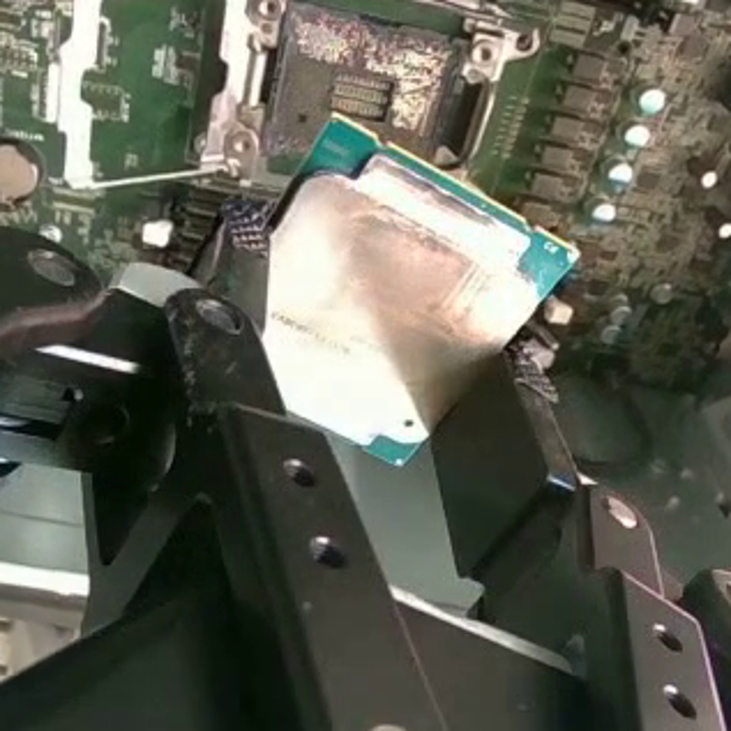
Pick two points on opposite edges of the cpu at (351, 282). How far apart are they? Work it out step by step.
Actual size ≈ 4.0 cm
Endpoints: (268, 236), (486, 357)
Size in pixels = √((486 - 268)² + (357 - 236)²) = 249 px
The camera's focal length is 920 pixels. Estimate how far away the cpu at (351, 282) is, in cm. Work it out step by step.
Depth = focal length · actual size / size in pixels = 920 · 4.0 / 249 = 14.8 cm
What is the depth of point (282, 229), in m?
0.138
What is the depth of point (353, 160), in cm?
14.1
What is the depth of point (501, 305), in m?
0.143
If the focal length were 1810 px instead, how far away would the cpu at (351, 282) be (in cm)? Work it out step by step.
Depth = focal length · actual size / size in pixels = 1810 · 4.0 / 249 = 29.1 cm
